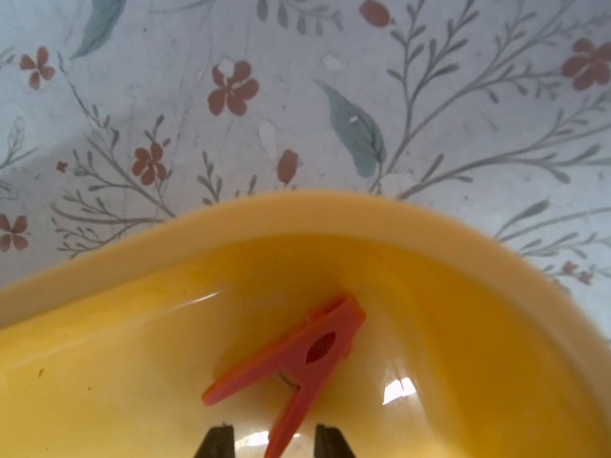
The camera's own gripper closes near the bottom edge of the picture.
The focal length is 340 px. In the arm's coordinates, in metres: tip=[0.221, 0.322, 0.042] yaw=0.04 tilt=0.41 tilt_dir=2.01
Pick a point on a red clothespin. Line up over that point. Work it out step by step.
Red clothespin: at (306, 354)
Spot straight below the gripper: (284, 411)
Gap right in the image ~ 0.007 m
Gap up in the image ~ 0.019 m
Image right, in the arm's axes = (cos(yaw), sin(yaw)) = (cos(0.04), sin(0.04)) = (0.999, 0.040)
Image up, in the arm's axes = (-sin(yaw), cos(yaw)) = (-0.040, 0.999)
Move = gap right * image right + gap up * image up = 0.007 * (0.999, 0.040) + 0.019 * (-0.040, 0.999) = (0.006, 0.019) m
Target = tip + move = (0.221, 0.322) + (0.006, 0.019) = (0.227, 0.341) m
Distance to move = sqrt(0.006**2 + 0.019**2) = 0.01992 m
Lined up before the move (within 0.02 m)? 0.01992 < 0.02, so yes
